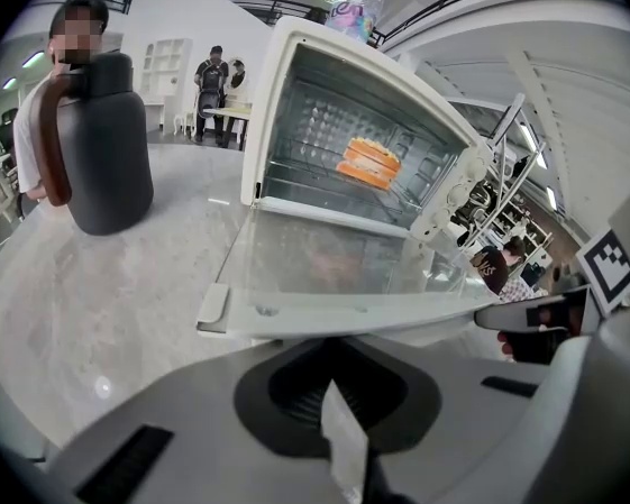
Which is closer to the camera if you compare the point at <339, 266> and pixel <422, 163>? Return JSON. -> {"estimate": "point at <339, 266>"}
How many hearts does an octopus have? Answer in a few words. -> Three hearts
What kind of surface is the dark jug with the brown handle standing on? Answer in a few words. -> A pale, marble-look tabletop
Which has the larger depth value, pixel <311, 211> or pixel <407, 182>? Return JSON. -> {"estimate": "pixel <407, 182>"}
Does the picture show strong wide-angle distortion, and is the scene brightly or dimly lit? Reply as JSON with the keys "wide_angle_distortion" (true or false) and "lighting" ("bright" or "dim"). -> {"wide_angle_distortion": true, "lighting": "bright"}
Less than 8.3 inches between the lens and pixel <304, 148>? Return JSON. -> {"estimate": false}
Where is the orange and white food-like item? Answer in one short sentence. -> It is on the wire rack inside the open toaster oven.
